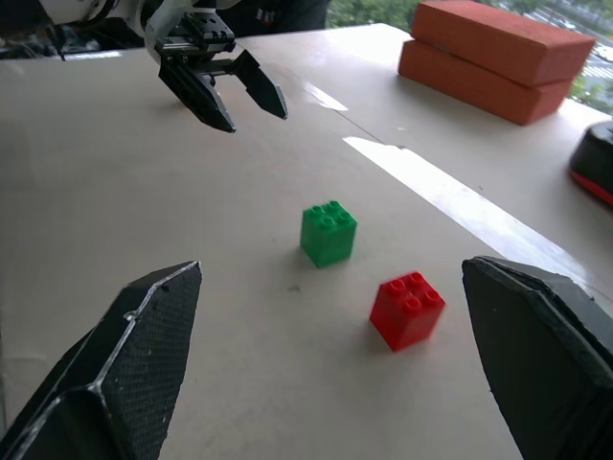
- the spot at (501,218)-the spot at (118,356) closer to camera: The spot at (118,356).
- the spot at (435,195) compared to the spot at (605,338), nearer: The spot at (605,338).
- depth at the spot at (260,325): 24.7 cm.
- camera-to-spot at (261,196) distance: 34.4 cm.
